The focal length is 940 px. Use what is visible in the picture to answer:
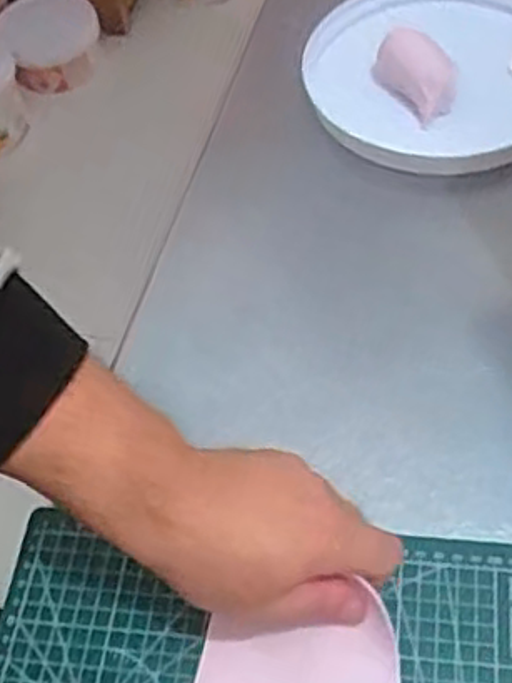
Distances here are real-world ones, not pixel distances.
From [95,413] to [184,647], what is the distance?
157 mm

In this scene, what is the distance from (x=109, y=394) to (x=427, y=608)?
20.7 centimetres

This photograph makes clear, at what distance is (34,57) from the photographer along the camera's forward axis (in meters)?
1.736

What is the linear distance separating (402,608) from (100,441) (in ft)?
0.639

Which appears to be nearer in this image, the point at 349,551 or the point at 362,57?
the point at 349,551

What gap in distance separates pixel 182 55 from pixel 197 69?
0.162 ft

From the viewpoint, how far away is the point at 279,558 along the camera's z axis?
16.77 inches

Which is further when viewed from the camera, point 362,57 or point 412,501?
point 362,57

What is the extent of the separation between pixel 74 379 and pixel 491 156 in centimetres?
36.7

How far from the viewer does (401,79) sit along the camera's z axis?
27.00 inches

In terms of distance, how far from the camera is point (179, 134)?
172.0cm

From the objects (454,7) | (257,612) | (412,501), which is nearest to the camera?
(257,612)

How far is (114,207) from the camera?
178.0 centimetres

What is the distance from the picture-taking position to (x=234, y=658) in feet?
1.585

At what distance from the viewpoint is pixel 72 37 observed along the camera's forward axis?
1.763m

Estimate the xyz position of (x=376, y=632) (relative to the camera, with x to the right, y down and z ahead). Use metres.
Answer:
(0.059, 0.141, 0.456)

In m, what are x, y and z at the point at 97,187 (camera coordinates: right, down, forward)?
(-0.297, -0.290, 1.778)

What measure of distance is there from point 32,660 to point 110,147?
4.484ft

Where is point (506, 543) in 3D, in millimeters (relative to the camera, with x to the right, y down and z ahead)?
(136, 110, 504)

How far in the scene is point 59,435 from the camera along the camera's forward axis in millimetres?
392

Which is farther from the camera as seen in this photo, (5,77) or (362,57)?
(5,77)

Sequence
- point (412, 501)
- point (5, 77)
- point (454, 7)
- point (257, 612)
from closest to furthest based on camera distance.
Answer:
point (257, 612), point (412, 501), point (454, 7), point (5, 77)
